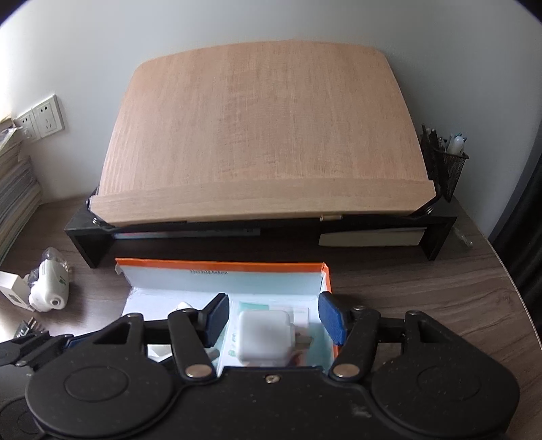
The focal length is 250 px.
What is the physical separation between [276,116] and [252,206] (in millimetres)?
113

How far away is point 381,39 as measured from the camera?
271 millimetres

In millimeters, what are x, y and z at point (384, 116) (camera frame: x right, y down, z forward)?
(133, -144, 255)

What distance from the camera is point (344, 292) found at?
262 mm

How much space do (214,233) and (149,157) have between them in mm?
130

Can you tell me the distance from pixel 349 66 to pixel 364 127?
108 mm

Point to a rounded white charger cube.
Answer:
[264, 337]

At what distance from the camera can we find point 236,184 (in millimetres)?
228

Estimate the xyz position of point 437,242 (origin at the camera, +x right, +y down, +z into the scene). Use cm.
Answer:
(20.5, 0.7, 26.6)

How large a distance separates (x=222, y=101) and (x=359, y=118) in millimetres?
161

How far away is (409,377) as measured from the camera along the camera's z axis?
0.049 m

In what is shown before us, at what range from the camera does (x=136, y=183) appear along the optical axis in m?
0.247

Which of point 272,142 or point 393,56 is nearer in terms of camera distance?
point 272,142

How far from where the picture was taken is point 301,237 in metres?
0.324

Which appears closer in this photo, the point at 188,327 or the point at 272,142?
the point at 188,327

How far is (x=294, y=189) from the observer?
225 mm

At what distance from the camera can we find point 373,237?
0.292 m

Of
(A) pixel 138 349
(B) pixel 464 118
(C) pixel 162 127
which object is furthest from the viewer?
(B) pixel 464 118
